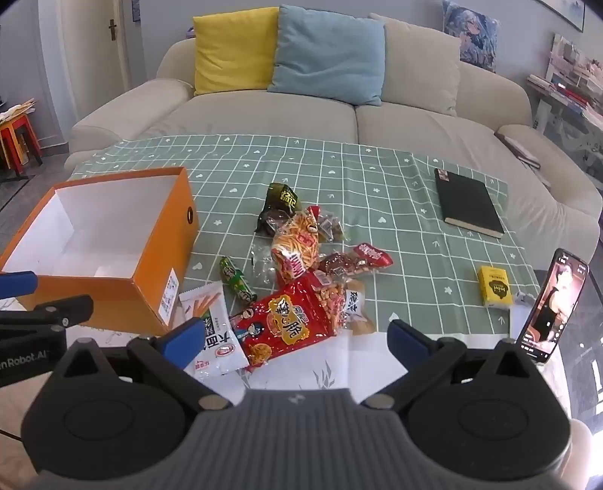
| camera depth of point [445, 45] | 83 cm |
| nearer to lens (point [184, 192] / point [375, 16]) | point [184, 192] |
| point [188, 163] distance to camera | 62 cm |
| distance point [295, 173] to point [357, 51] | 69 cm |
| closer: point [295, 173] or point [357, 51] | point [295, 173] |
| range to point [440, 396] | 5 cm |
| point [375, 16] to point [184, 192] dist | 115 cm |
